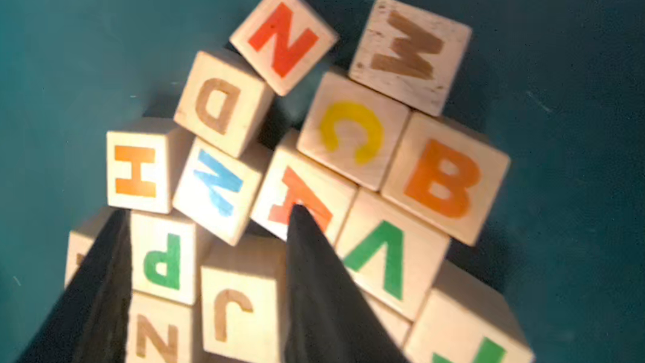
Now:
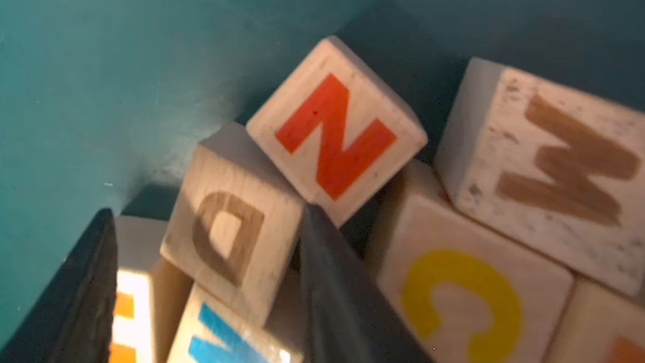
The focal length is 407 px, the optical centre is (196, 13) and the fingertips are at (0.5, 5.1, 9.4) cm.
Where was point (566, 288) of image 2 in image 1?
[405, 116]
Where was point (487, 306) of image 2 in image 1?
[364, 130]
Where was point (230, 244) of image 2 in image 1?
[219, 110]
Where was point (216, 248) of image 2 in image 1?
[210, 113]
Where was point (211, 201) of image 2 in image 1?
[207, 85]
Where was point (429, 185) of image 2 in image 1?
[337, 69]
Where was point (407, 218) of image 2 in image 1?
[323, 85]
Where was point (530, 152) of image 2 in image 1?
[389, 42]
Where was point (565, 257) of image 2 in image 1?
[404, 99]
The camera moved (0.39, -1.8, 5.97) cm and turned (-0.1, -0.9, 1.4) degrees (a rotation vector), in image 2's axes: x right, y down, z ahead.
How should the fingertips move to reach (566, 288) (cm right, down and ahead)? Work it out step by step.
Same point in image 1: (405, 116)
Lens distortion: small
With the camera's turn undone = (405, 116) rotated by (0.1, 0.9, -1.4) degrees = (416, 111)
Shift in y = 111 - 288 = -177 px
Pixels from centre = 111 - 13 = 98 px
Depth = (focal length · move down - pixels from centre · move ahead) / shift = (407 · (-1.8) - 98 · 5.97) / (-177) = (-732.6 - 585.06) / (-177) = -1317.66 / (-177) = 7.4 cm
Right of the camera ≈ 6.7 cm
Down from the camera ≈ 4.7 cm
From the fingertips = (right, down, depth) - fingertips = (6.7, 4.7, 7.4) - (0.5, 5.1, 9.4) = (6.2, -0.4, -2.0) cm
Between the fingers? no
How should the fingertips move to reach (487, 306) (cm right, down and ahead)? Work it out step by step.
Same point in image 1: (364, 130)
Lens distortion: small
With the camera's turn undone = (364, 130) rotated by (0.1, 0.9, -1.4) degrees = (374, 126)
Shift in y = 126 - 306 = -180 px
Pixels from centre = 126 - 13 = 113 px
Depth = (focal length · move down - pixels from centre · move ahead) / shift = (407 · (-1.8) - 113 · 5.97) / (-180) = (-732.6 - 674.61) / (-180) = -1407.21 / (-180) = 7.8 cm
Right of the camera ≈ 5.6 cm
Down from the camera ≈ 5.3 cm
From the fingertips = (right, down, depth) - fingertips = (5.6, 5.3, 7.8) - (0.5, 5.1, 9.4) = (5.1, 0.2, -1.6) cm
Between the fingers? no
